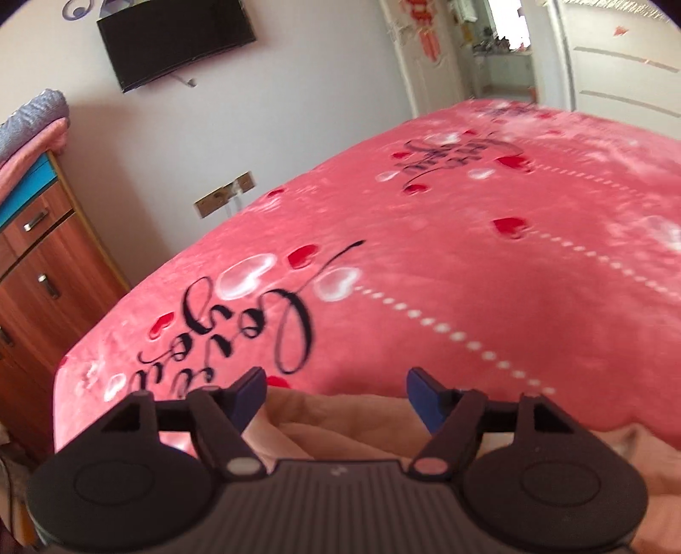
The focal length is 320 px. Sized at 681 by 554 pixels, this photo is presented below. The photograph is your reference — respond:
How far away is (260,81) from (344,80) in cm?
55.0

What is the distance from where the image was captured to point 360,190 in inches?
21.30

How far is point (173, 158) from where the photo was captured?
109.6 cm

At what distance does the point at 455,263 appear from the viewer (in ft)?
1.086

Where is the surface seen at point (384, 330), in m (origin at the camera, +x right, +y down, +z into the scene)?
(0.040, 0.030, 0.294)

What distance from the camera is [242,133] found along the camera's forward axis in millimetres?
1273

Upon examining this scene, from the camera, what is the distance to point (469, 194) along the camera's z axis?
1.427 ft

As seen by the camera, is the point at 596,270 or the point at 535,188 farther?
the point at 535,188

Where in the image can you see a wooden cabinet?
(38,277)

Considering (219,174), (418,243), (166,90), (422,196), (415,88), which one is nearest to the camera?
(418,243)

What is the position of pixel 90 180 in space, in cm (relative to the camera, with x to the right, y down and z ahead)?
(-98.0, -46.0, 87.7)

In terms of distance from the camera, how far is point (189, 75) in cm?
98.5

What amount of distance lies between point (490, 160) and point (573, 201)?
0.211 metres

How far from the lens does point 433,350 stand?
0.857ft

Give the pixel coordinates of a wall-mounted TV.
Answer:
(174, 41)

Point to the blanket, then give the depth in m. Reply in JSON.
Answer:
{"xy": [468, 277], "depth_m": 0.310}

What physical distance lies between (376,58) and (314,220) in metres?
1.783

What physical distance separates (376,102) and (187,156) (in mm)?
1217

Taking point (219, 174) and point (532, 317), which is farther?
point (219, 174)

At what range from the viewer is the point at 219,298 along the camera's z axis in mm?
420
